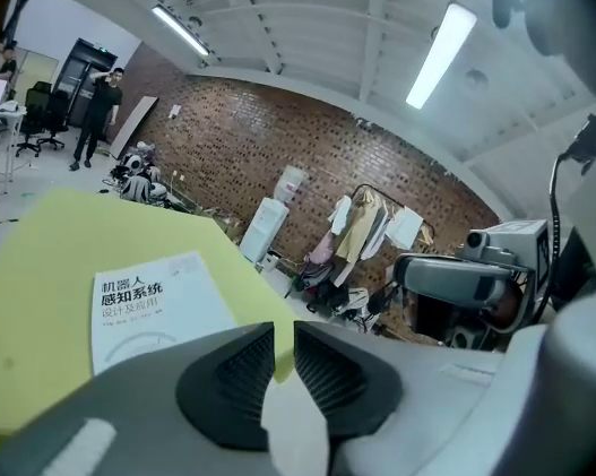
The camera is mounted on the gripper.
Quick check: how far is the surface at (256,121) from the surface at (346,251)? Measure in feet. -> 7.7
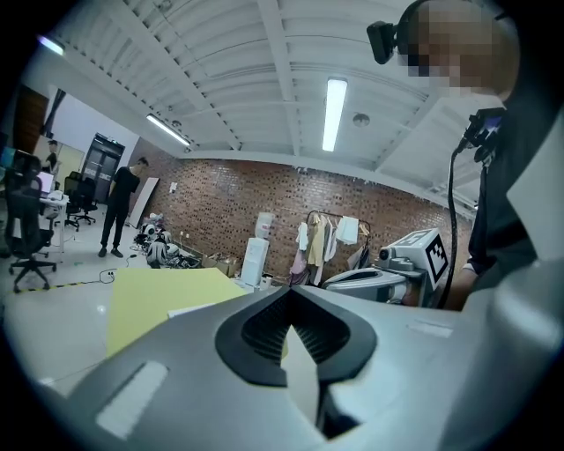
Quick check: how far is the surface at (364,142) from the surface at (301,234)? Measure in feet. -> 6.5
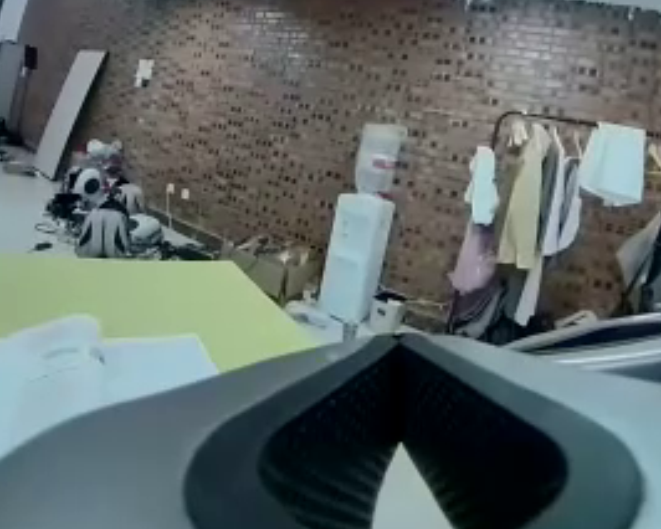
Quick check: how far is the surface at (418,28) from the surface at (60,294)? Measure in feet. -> 8.7
